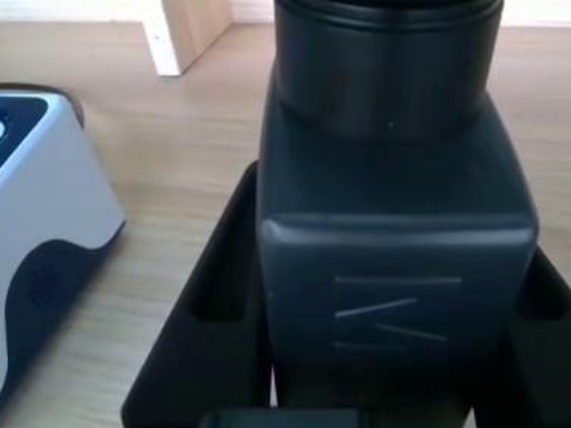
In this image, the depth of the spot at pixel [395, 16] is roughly 2.4 inches.
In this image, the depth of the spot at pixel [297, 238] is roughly 2.6 inches.
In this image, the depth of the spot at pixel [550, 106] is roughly 10.5 inches.
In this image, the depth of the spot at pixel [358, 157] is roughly 2.8 inches.
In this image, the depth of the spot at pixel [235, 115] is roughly 12.0 inches.
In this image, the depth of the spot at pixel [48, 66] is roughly 15.3 inches.
